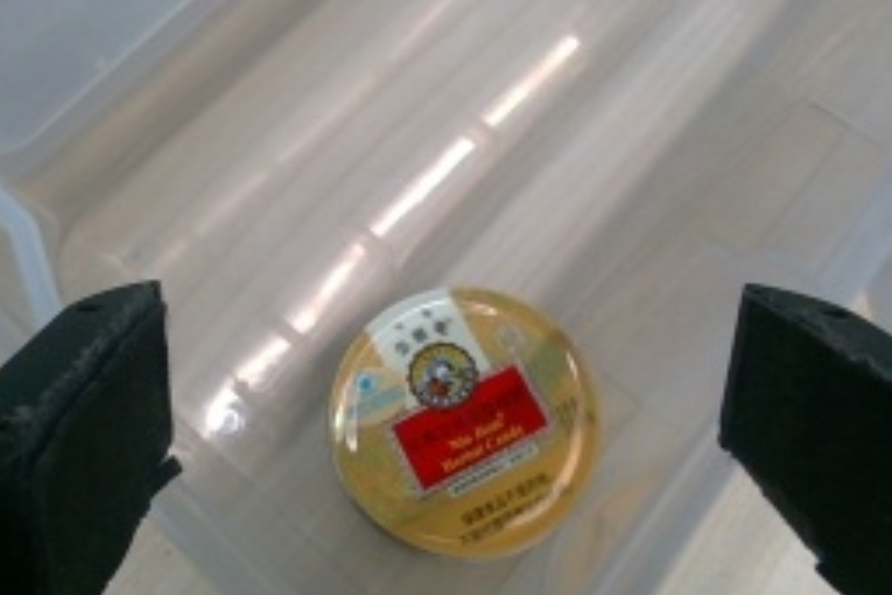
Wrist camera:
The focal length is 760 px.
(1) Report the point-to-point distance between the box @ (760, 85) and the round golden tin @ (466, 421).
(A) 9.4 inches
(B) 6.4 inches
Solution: B
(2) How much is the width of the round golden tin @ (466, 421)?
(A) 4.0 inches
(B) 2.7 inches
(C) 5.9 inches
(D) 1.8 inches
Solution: B
